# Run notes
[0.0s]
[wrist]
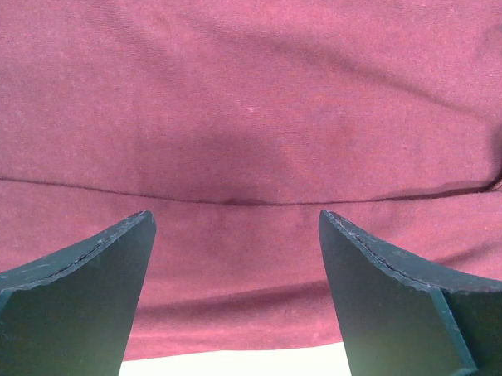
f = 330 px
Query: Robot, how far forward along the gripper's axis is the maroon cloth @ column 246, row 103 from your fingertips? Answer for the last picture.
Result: Something like 6.8 cm.
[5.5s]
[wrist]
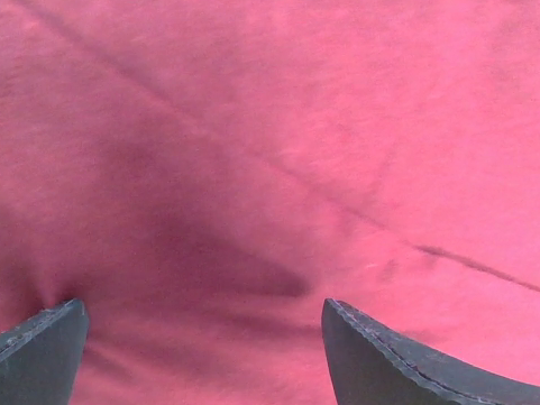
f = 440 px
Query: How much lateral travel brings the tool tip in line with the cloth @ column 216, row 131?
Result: Just about 0.5 cm right.
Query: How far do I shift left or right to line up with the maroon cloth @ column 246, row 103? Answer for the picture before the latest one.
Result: It comes to 0.5 cm right.
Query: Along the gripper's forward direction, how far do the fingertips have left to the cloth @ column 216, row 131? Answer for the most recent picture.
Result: Roughly 3.8 cm.
